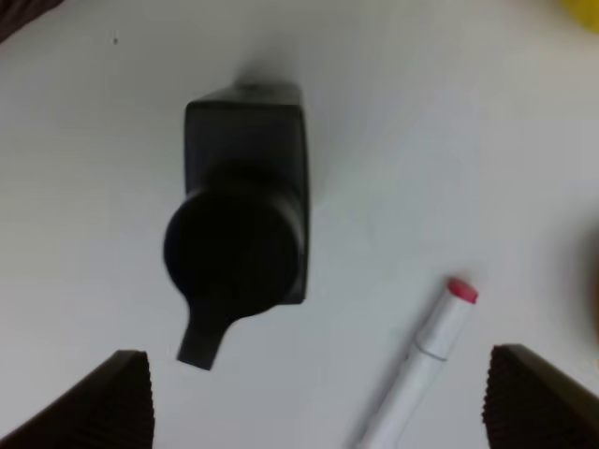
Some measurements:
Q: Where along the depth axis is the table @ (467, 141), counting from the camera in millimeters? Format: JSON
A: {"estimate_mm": 254}
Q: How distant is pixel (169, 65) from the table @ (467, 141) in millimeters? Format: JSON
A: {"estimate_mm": 134}
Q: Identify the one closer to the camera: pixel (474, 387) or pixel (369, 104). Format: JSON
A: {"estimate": "pixel (369, 104)"}
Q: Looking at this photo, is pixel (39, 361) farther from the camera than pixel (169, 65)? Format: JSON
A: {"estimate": true}
